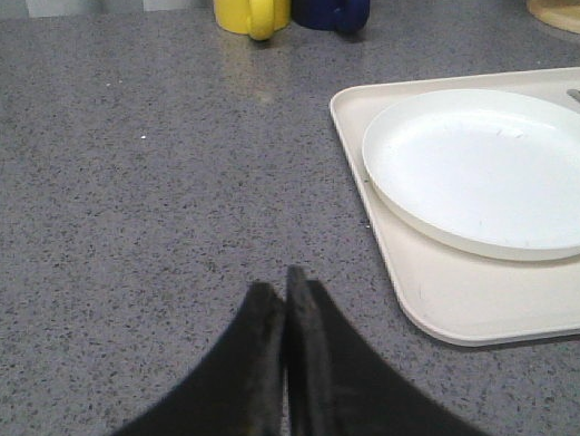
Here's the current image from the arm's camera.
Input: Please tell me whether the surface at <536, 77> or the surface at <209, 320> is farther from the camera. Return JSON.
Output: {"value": "surface at <536, 77>"}
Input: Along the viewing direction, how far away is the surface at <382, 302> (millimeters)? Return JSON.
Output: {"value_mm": 313}
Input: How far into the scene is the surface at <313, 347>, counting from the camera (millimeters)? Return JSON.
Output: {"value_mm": 92}
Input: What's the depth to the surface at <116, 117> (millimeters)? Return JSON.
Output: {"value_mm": 466}
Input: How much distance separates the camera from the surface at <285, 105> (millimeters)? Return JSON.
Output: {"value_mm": 477}
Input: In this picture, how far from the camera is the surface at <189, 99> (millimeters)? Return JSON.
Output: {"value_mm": 487}
